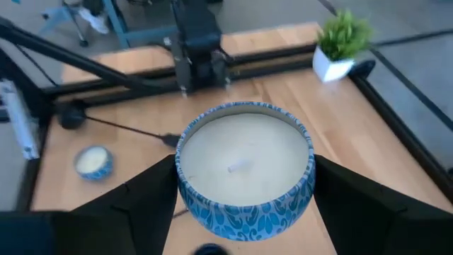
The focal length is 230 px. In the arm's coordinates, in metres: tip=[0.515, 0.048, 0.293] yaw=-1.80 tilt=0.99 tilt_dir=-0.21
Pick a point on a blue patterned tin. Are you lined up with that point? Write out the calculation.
Blue patterned tin: at (244, 166)
Spot straight below the gripper: (247, 164)
Offset right in the picture ≈ -0.002 m
Offset up in the picture ≈ -0.006 m
Picture right, in the arm's axes = (cos(yaw), sin(yaw)) = (cos(-1.80), sin(-1.80)) = (-0.227, -0.974)
Picture up, in the arm's axes = (-sin(yaw), cos(yaw)) = (0.974, -0.227)
Move = offset right · picture right + offset up · picture up = -0.002 · (-0.227, -0.974) + (-0.006) · (0.974, -0.227) = (-0.005, 0.003) m
New position = tip + move = (0.515, 0.048) + (-0.005, 0.003) = (0.510, 0.051) m
Distance to move = √((-0.005)² + 0.003²) = 0.006 m
Lined up (within 0.02 m)? 0.006 < 0.02, so yes
